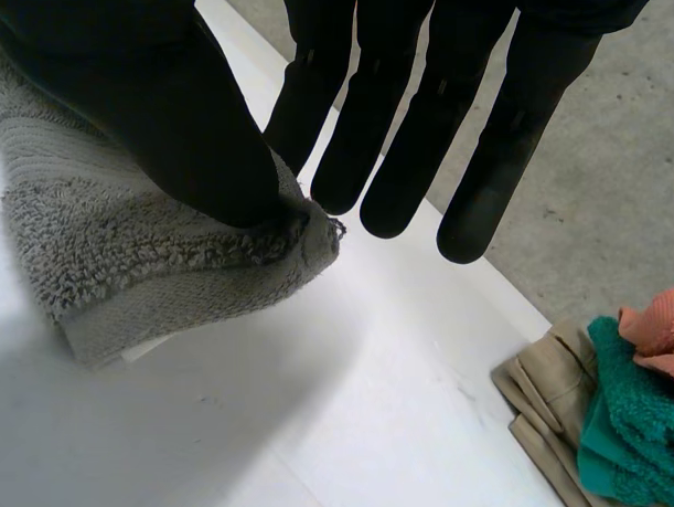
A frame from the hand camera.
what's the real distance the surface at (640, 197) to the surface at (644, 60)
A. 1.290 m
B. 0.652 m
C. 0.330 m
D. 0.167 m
D. 0.167 m
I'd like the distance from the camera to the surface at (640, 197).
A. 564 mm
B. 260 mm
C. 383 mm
A. 564 mm
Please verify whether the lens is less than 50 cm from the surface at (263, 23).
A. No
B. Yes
A. No
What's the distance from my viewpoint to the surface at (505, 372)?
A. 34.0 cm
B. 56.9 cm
A. 34.0 cm
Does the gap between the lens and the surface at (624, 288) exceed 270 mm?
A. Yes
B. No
A. Yes
